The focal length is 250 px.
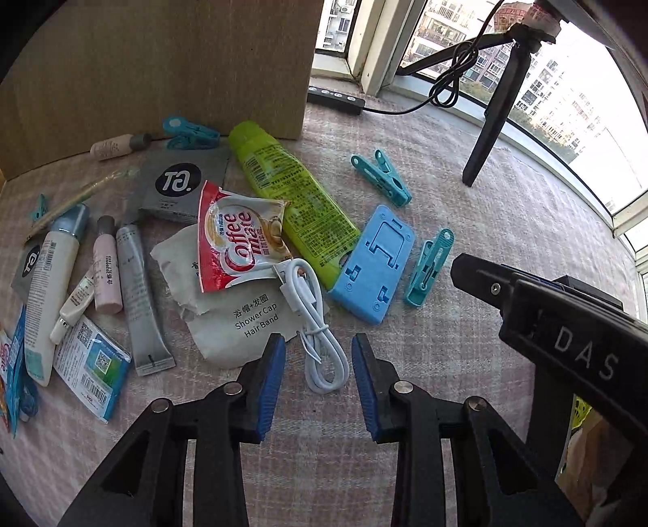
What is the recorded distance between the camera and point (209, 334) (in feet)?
0.398

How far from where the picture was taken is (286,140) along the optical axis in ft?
0.615

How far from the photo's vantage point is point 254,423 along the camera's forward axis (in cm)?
6.4

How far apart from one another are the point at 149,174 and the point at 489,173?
34.4cm

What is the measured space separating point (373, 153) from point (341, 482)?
0.250m

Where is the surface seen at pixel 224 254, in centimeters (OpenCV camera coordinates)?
(-5.2, -1.1, 12.8)

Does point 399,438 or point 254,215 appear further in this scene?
point 254,215

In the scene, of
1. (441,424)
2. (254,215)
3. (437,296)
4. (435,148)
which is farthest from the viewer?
(435,148)

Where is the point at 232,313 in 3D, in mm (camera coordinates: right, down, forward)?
(-48, 21, 128)

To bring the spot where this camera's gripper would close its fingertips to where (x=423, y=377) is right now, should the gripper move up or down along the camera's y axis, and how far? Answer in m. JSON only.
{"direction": "down", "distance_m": 0.032}

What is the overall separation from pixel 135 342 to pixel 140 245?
0.062 m

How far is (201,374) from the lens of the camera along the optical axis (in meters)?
0.125

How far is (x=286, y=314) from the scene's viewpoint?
0.143 meters

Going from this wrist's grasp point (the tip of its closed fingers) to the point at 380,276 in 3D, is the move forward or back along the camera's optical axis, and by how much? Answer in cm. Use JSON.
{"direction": "forward", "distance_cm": 1.9}

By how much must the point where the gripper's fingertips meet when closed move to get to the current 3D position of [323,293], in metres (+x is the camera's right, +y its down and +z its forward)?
(0.002, -0.023, 0.021)

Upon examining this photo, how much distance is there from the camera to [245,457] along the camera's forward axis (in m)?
0.112

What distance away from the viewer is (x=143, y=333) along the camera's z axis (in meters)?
0.119

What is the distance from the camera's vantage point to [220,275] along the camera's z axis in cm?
12.3

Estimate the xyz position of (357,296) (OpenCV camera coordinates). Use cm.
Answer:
(2.1, 1.2, 14.0)

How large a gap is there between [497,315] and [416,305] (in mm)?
88

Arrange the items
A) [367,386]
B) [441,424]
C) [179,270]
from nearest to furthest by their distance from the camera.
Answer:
[441,424] < [367,386] < [179,270]

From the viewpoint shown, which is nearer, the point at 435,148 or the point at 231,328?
the point at 231,328

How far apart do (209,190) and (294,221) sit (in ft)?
0.183

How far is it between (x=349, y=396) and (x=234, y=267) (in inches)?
3.88

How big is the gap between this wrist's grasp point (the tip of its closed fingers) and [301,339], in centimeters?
1.0

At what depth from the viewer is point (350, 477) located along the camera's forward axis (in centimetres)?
11.6

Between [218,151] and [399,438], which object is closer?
[399,438]
